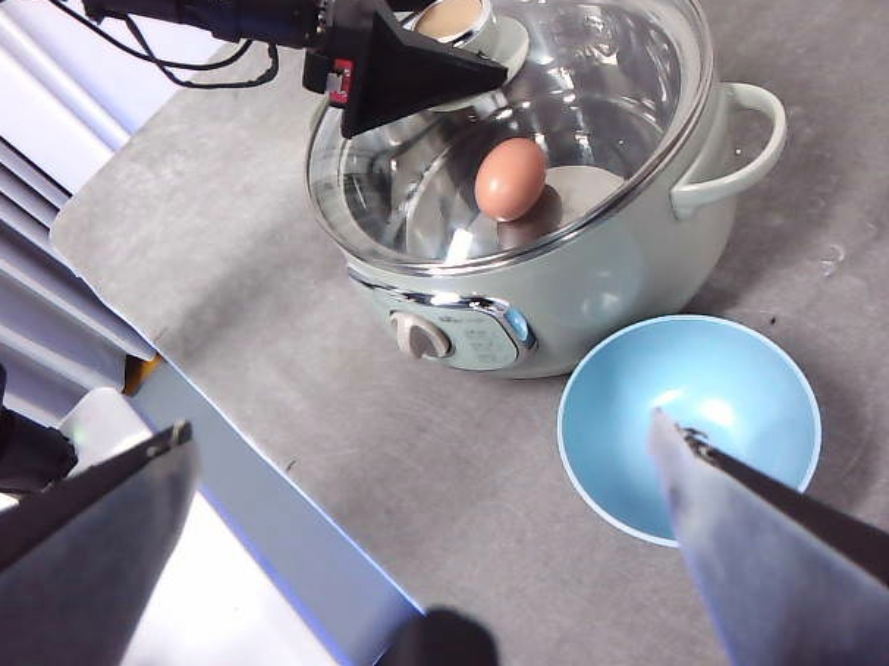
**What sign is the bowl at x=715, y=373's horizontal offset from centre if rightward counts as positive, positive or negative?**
positive

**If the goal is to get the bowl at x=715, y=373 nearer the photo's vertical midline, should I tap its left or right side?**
right

